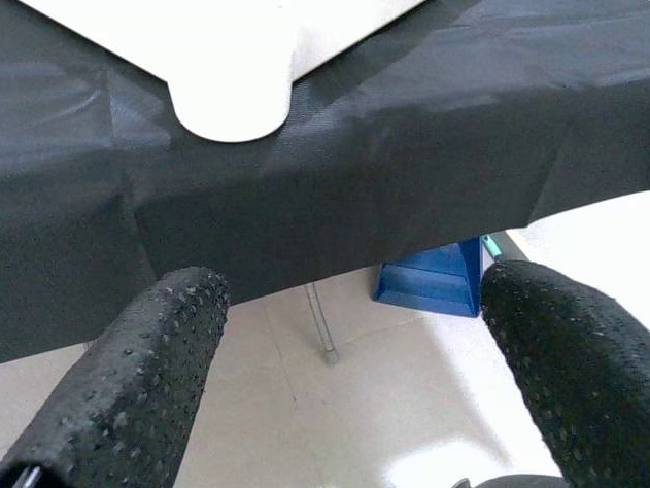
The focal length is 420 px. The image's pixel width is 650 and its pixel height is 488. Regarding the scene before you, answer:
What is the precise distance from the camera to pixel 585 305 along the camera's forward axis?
0.073m

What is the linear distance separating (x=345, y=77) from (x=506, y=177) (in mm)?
140

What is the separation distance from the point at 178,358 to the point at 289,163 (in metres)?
0.174

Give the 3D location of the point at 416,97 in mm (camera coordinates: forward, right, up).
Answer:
(255, 55, 88)

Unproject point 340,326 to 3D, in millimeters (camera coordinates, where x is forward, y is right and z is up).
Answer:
(896, 34, -175)

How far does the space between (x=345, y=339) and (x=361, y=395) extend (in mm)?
116

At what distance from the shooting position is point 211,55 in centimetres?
16.7

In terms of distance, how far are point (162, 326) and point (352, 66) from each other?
23.5 centimetres

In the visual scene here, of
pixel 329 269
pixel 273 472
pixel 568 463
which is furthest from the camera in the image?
pixel 273 472

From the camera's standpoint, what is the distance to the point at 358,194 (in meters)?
0.266

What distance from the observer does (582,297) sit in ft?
0.248

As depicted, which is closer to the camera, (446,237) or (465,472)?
(446,237)

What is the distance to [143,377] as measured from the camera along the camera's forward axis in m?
0.062

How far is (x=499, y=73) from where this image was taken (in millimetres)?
283

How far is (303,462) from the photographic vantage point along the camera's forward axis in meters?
0.761

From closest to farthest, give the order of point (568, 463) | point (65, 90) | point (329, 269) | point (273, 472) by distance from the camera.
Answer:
point (568, 463), point (65, 90), point (329, 269), point (273, 472)

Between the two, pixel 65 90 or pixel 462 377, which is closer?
pixel 65 90

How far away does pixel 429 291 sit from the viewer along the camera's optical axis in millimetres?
898

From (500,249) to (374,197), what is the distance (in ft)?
2.550

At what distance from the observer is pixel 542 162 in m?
0.310

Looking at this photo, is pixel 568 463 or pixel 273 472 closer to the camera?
pixel 568 463

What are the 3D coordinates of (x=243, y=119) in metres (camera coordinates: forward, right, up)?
(0.204, -0.039, 0.059)

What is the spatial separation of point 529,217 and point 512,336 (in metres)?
0.296
